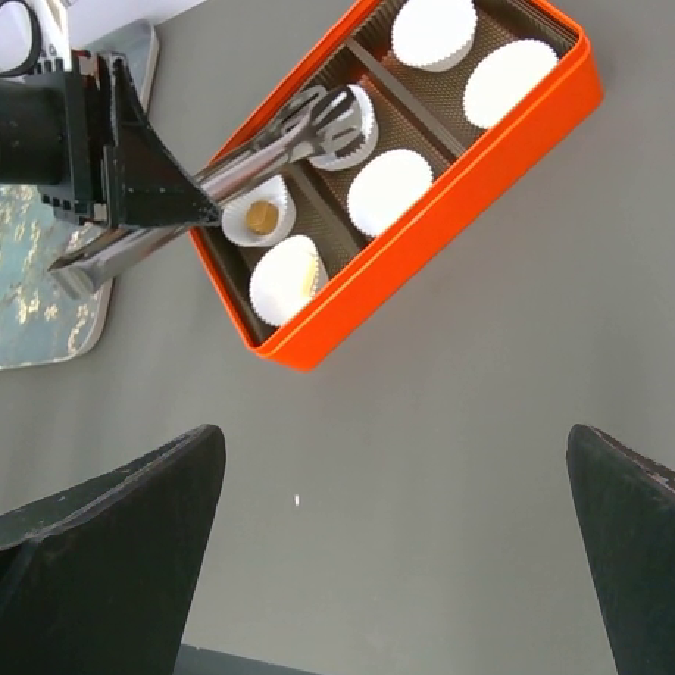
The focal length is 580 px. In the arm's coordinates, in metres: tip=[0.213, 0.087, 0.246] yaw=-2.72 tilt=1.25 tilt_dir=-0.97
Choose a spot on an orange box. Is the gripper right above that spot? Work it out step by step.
Orange box: pixel (494, 158)
Spot straight below the gripper: (583, 505)
Offset right in the picture ≈ -0.027 m
Offset up in the picture ≈ 0.229 m
Picture right, in the arm's axes = (cos(yaw), sin(yaw)) = (cos(-2.72), sin(-2.72)) = (-0.912, -0.409)
Picture up, in the arm's axes = (-sin(yaw), cos(yaw)) = (0.409, -0.912)
Move = offset right * picture right + offset up * picture up = -0.027 * (-0.912, -0.409) + 0.229 * (0.409, -0.912) = (0.118, -0.198) m
Goal = tip + move = (0.213, 0.087) + (0.118, -0.198) = (0.331, -0.111) m
Distance to move = sqrt(0.118^2 + (-0.198)^2) = 0.230 m
Lined up (within 0.02 m)? 0.230 >= 0.02, so no
